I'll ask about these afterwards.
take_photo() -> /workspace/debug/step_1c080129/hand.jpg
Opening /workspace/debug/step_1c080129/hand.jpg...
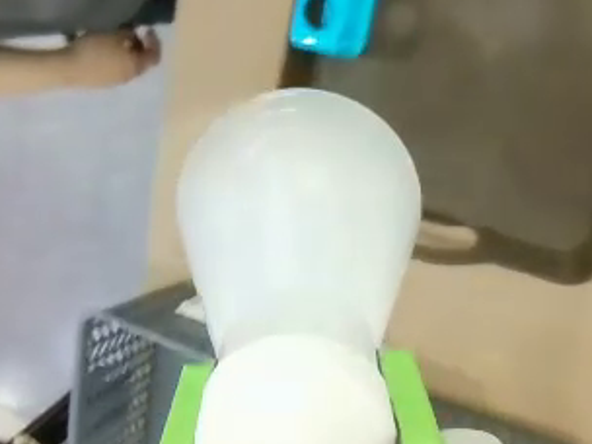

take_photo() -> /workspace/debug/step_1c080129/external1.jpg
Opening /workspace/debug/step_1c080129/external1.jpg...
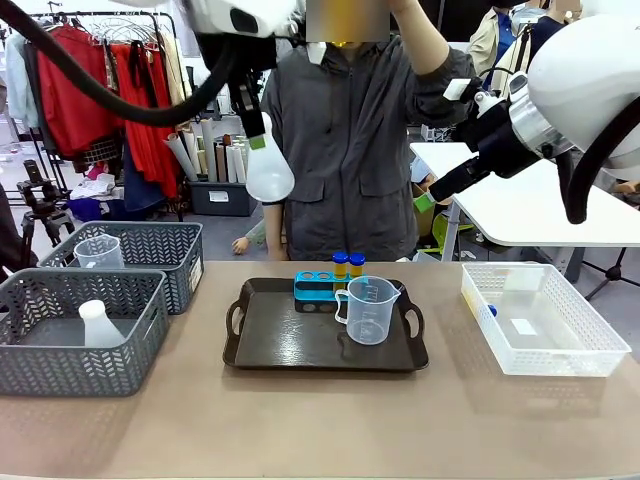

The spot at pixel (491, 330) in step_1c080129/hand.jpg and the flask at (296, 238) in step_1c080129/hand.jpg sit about 440 millimeters from each other.
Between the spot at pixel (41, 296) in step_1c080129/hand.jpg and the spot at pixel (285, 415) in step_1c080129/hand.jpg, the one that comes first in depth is the spot at pixel (285, 415) in step_1c080129/hand.jpg.
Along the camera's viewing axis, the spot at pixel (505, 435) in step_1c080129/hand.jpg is 564 millimeters out.
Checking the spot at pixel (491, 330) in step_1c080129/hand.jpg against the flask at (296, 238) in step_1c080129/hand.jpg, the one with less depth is the flask at (296, 238) in step_1c080129/hand.jpg.
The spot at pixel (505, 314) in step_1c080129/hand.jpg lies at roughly 568 millimeters from the camera.
